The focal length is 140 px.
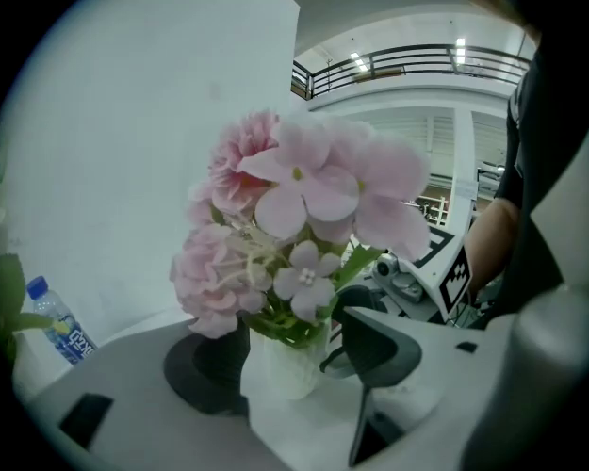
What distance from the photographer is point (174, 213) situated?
0.841 ft

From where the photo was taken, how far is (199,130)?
0.25m

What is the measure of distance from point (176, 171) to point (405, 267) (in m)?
0.43

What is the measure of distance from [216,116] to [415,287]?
49.5cm

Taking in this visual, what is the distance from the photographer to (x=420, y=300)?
108 millimetres

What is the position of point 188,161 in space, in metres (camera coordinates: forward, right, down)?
(0.252, -0.234, -0.165)

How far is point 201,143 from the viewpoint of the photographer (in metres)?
0.26

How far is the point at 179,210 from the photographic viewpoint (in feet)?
0.86

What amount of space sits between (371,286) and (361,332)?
9.9 centimetres

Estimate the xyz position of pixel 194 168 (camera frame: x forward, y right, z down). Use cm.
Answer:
(26.5, -22.6, -15.3)

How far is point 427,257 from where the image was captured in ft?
0.39

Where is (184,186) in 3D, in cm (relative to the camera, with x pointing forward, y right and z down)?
(25.9, -24.3, -10.8)

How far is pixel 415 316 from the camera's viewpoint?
3.91 inches

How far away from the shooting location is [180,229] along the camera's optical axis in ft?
0.89

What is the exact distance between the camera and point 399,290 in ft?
0.42
